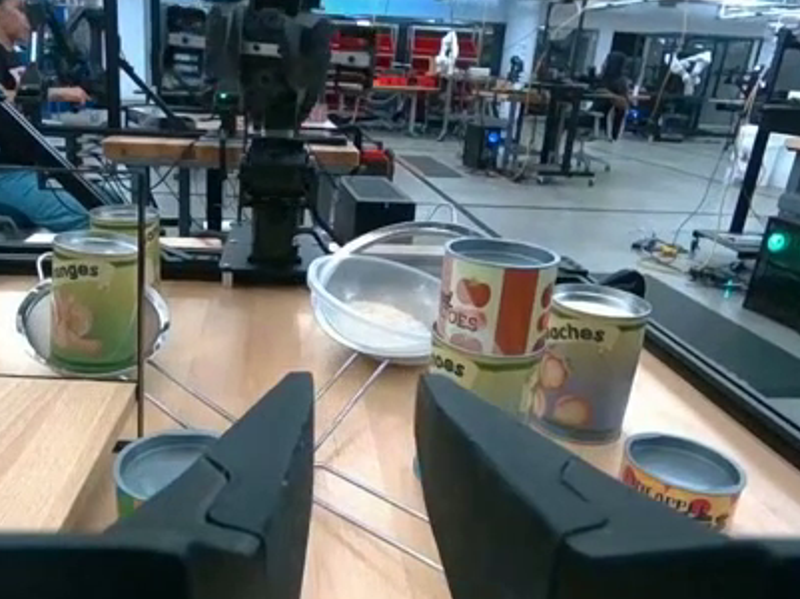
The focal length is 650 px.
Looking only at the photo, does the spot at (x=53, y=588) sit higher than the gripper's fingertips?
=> No.
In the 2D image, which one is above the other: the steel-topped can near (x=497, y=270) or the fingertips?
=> The steel-topped can near (x=497, y=270).
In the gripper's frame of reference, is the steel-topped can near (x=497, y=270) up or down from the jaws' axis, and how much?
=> Down: 5.0 cm.
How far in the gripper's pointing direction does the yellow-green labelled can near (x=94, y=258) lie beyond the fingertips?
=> 33.9 cm.
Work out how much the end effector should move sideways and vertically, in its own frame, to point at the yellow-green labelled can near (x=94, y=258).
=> Left: 16.1 cm / down: 7.5 cm.
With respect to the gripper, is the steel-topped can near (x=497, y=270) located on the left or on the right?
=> Right.
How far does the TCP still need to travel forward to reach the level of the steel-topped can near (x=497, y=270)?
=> 23.5 cm.
